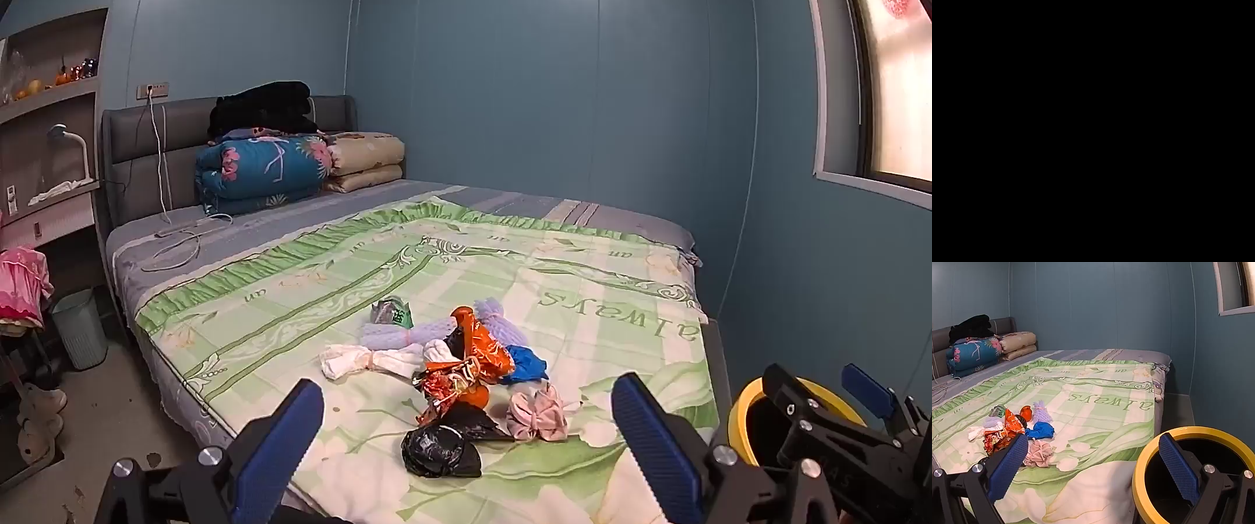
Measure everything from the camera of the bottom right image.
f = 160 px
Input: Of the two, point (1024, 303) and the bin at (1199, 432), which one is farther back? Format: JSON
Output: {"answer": "point (1024, 303)"}
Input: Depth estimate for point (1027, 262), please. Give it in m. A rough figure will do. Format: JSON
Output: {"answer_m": 1.8}
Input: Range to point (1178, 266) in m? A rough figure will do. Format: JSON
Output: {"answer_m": 1.1}
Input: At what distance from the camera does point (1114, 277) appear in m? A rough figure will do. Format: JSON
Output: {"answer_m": 1.5}
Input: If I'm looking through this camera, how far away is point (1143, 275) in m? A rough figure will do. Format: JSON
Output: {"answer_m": 1.3}
